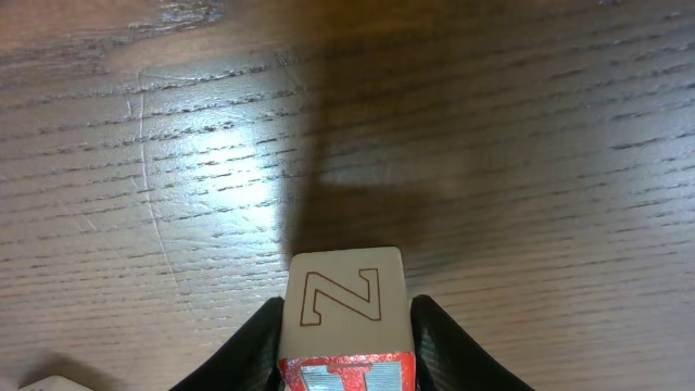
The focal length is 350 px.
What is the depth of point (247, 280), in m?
0.104
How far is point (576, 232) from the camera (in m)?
0.091
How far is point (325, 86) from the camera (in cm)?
6.8
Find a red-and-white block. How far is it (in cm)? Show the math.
Pixel: (345, 352)
Edges: (283, 319), (408, 319)
Apparent span = 408 - 283 = 125 px
Actual span ≈ 2.9 cm
Depth = focal length * actual span / apparent span = 350 * 2.9 / 125 = 8.1 cm
